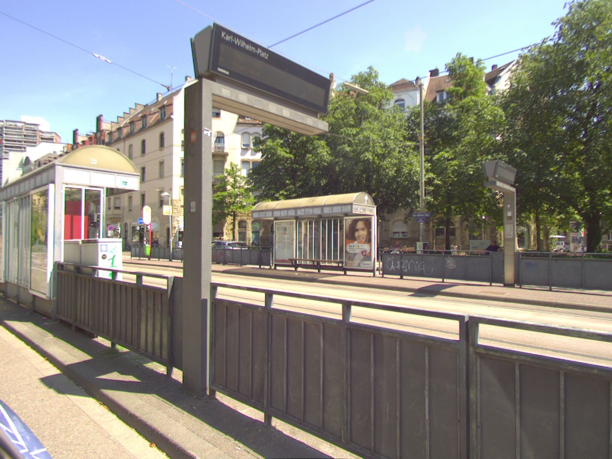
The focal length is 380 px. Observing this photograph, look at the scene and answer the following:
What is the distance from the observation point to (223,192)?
41.9m

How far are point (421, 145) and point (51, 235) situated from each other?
19.0 metres

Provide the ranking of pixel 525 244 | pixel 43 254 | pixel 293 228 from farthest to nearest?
pixel 525 244
pixel 293 228
pixel 43 254

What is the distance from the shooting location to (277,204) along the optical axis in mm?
15270

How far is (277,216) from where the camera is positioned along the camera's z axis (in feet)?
48.8

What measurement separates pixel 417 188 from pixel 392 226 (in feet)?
57.6

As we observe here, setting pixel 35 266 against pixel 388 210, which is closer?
pixel 35 266

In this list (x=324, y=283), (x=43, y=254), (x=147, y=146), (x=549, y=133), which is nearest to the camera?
(x=43, y=254)

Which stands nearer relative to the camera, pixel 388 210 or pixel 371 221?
pixel 371 221

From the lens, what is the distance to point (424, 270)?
39.9ft

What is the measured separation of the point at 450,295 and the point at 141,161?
4823cm

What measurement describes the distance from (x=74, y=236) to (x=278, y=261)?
10376 mm

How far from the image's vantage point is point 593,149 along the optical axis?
53.3 ft

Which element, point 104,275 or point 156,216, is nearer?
point 104,275

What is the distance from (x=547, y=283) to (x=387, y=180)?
16.2 meters

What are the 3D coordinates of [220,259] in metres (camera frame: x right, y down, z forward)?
(-4.45, 1.52, 19.88)

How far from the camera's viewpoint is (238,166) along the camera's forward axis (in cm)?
4577

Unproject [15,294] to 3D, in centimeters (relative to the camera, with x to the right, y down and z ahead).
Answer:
(-602, 131, 799)

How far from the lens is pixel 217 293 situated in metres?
10.5

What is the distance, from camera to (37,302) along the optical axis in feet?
22.6

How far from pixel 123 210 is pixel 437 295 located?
52.2m

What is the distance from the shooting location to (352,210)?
12.5 metres

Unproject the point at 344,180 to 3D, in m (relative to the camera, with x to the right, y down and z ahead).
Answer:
(2.69, -3.31, 26.50)
